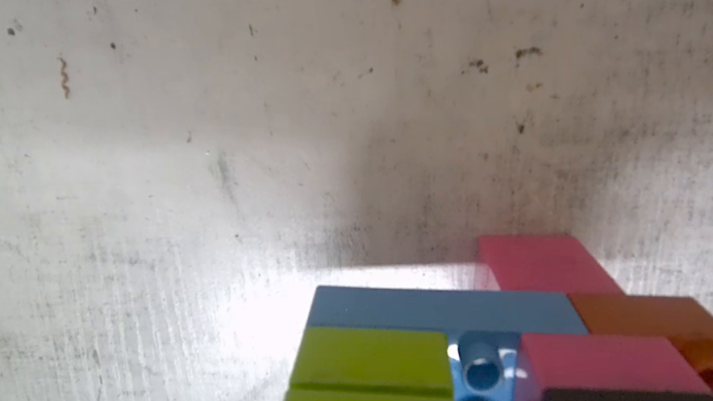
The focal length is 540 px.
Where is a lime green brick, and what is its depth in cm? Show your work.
Position in the image: (390, 361)
Edges: (298, 355), (449, 366)
Apparent size = √((449 − 298)² + (366 − 355)²) = 151 px
True size ≈ 3.0 cm
Depth = focal length × true size ÷ apparent size = 540 × 3.0 ÷ 151 = 10.7 cm
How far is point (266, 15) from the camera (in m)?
0.152
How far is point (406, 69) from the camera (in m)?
0.157
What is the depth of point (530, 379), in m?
0.107
